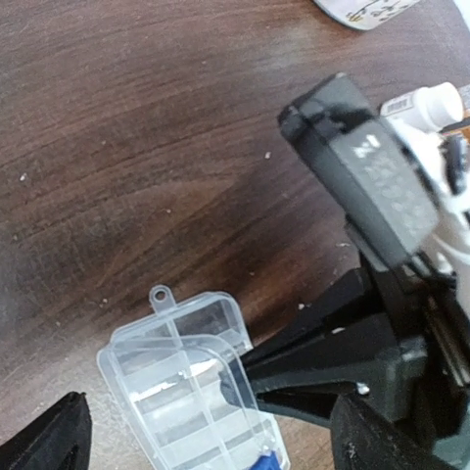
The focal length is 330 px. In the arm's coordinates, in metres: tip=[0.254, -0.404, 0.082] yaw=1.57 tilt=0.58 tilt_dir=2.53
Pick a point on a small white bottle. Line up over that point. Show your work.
Small white bottle: pixel (433, 108)
Spot straight below the gripper: (164, 357)
Error right in the image: about 0.163 m
Error up in the image: about 0.148 m
Image right, in the arm's axes = (cos(yaw), sin(yaw)) = (cos(1.57), sin(1.57)) = (0.001, 1.000)
Image up, in the arm's axes = (-sin(yaw), cos(yaw)) = (-1.000, 0.001)
Move = error right * image right + error up * image up = 0.163 * (0.001, 1.000) + 0.148 * (-1.000, 0.001) = (-0.148, 0.163) m
Goal = tip + move = (0.254, -0.404) + (-0.148, 0.163) = (0.106, -0.241) m
Distance to move = sqrt((-0.148)^2 + 0.163^2) = 0.220 m
Lined up before moving (within 0.02 m)? 0.220 >= 0.02, so no
